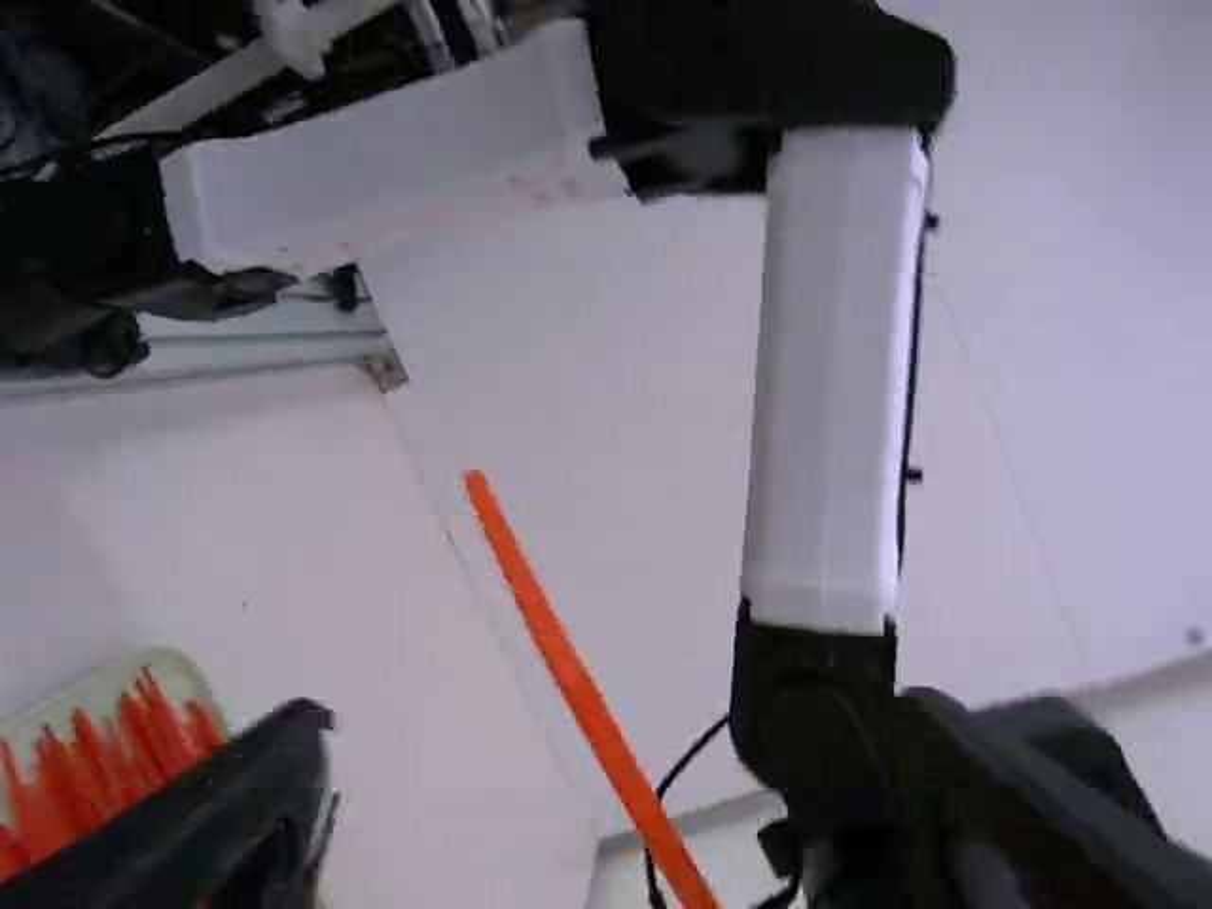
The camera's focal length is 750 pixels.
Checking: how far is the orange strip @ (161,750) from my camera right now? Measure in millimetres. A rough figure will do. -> Approx. 418 millimeters
